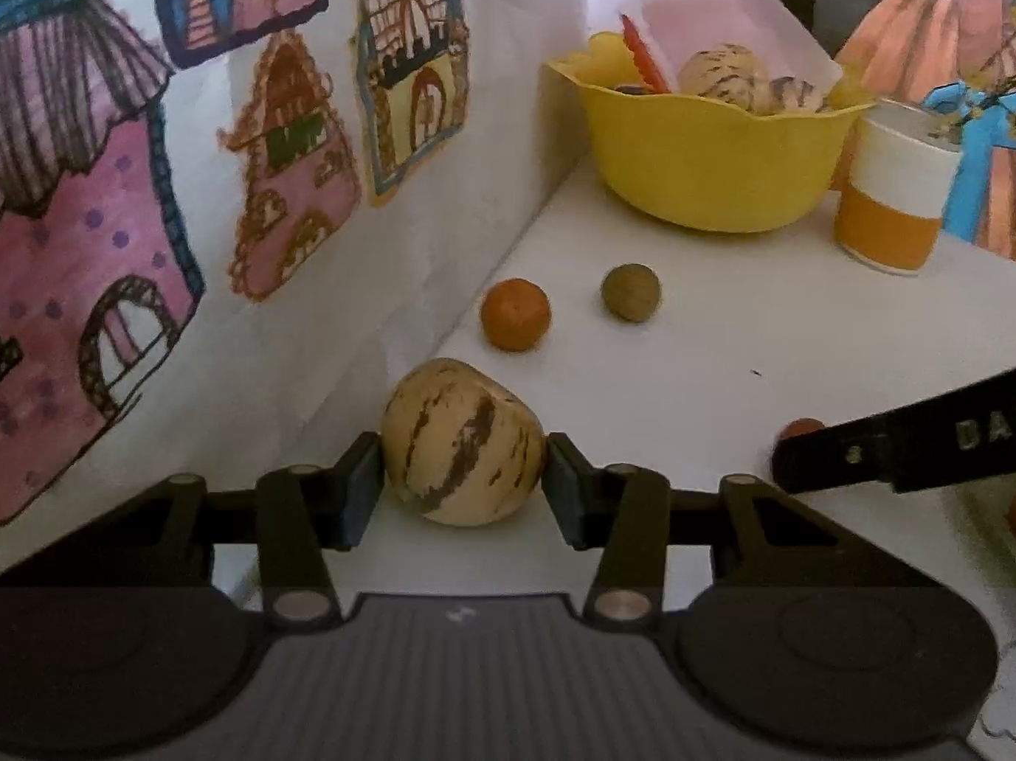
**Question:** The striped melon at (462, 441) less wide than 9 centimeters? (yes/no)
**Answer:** yes

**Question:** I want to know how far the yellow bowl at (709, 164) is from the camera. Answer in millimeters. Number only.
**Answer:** 261

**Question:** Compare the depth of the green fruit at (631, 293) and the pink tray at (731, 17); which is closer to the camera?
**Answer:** green fruit

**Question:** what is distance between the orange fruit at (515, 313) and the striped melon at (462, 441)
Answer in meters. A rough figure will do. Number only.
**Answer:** 0.10

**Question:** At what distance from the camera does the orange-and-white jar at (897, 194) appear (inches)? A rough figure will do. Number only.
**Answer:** 10

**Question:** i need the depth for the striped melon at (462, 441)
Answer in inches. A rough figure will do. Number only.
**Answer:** 5

